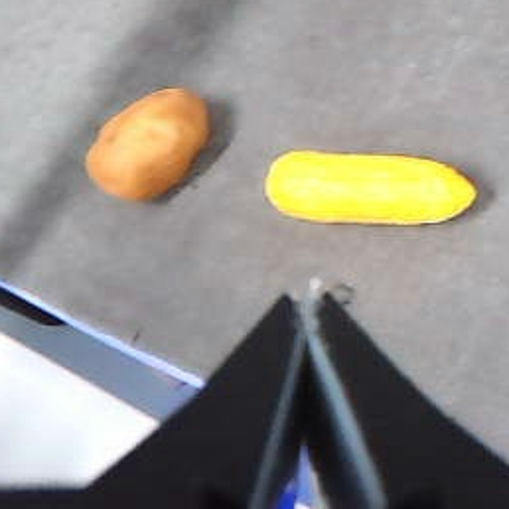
(1) the rounded orange-brown vegetable seen at column 146, row 146 how wide
Reply in plain English.
Solution: Around 0.062 metres across.
(2) Along its longest axis, how long is the rounded orange-brown vegetable seen at column 146, row 146? Reply in plain English.
Solution: Estimated 0.092 metres.
(3) depth from camera for the rounded orange-brown vegetable seen at column 146, row 146
Reply in plain English.
Solution: The rounded orange-brown vegetable seen at column 146, row 146 sits about 0.607 metres away.
